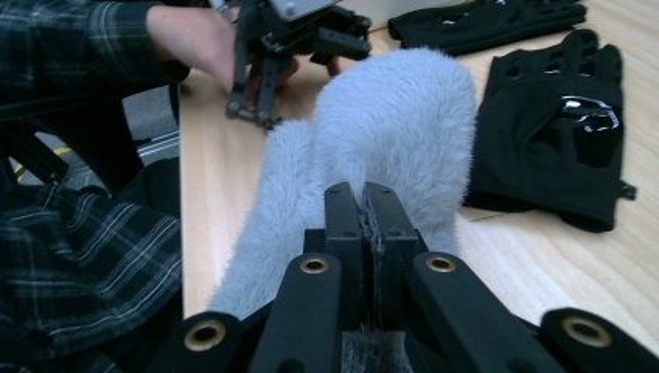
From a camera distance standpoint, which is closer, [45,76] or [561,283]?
[561,283]

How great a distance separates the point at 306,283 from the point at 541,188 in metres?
0.203

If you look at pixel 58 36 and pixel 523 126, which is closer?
pixel 523 126

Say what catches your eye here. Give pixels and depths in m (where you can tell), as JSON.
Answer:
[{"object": "mitten", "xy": [404, 109]}, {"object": "plaid sleeve", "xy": [86, 257], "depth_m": 0.306}]

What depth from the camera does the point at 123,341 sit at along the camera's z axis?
0.841 ft

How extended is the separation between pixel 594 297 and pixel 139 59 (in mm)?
388

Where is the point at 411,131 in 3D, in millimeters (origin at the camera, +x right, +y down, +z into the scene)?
(34, -23, 139)

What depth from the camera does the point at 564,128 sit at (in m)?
0.247

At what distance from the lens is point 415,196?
14.1cm

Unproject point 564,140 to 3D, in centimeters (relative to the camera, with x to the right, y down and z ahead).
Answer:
(16.8, -3.2, 23.9)

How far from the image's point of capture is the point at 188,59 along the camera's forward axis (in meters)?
0.304

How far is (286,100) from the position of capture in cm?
33.5

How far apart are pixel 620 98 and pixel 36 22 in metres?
0.486

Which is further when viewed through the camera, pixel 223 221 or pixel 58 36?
pixel 58 36

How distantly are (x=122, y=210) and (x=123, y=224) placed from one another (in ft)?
0.057

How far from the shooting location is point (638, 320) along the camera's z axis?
0.562ft

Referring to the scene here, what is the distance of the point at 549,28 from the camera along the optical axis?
1.084ft

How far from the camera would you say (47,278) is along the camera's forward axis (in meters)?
0.249
